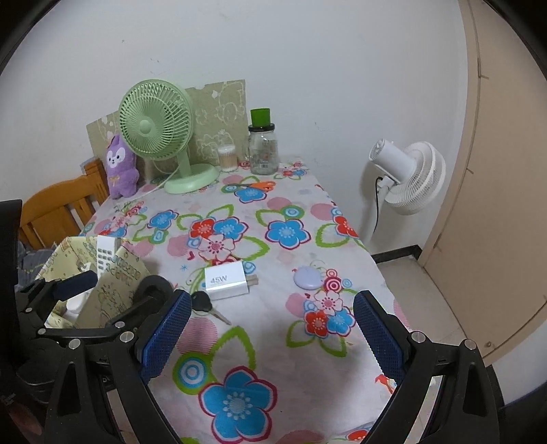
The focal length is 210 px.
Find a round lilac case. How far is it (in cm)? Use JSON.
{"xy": [308, 278], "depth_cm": 29.0}
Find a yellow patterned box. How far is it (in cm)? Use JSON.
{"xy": [112, 297], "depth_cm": 19.5}
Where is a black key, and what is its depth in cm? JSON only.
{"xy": [204, 304], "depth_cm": 26.5}
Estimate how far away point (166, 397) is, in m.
0.17
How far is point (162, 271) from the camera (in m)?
0.32
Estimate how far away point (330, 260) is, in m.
0.32
